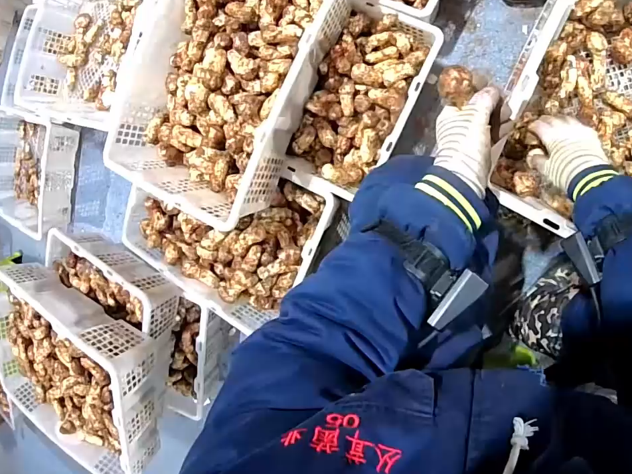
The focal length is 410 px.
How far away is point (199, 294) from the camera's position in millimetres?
899

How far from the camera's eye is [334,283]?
36.6 centimetres

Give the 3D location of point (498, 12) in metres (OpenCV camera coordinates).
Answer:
(0.389, -0.518, 0.764)

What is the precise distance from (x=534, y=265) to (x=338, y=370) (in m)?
0.678

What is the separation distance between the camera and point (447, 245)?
1.202 feet

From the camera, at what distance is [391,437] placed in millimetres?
225

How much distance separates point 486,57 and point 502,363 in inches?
26.67

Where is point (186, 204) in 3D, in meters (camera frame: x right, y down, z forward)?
(-0.223, -0.050, 0.674)

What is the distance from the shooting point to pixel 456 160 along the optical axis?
384 mm

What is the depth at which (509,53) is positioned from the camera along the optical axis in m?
0.769

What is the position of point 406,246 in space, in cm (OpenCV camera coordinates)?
(8.3, 0.9, 37.2)

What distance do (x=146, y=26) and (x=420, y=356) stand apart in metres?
0.743

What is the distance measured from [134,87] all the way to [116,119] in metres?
0.071

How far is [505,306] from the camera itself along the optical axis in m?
0.837

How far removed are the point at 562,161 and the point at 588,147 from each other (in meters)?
0.046

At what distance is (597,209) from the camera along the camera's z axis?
0.380 m

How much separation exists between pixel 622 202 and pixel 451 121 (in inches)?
8.51

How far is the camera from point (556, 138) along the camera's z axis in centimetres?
47.6
